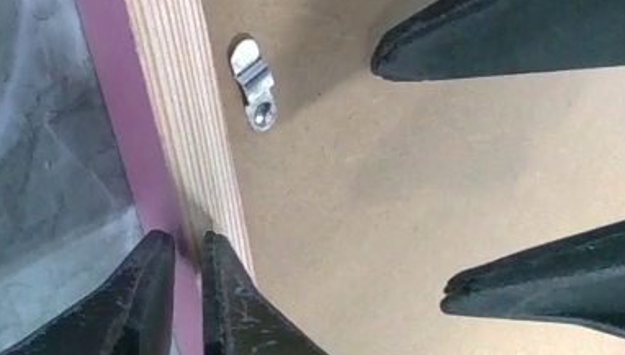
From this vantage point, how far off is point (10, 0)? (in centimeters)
11.9 centimeters

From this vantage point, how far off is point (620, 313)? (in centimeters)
14.8 centimeters

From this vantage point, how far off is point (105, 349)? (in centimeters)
8.2 centimeters

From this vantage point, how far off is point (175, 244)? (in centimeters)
15.0 centimeters

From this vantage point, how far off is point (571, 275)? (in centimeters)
12.7 centimeters

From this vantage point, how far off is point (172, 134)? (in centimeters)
13.4 centimeters

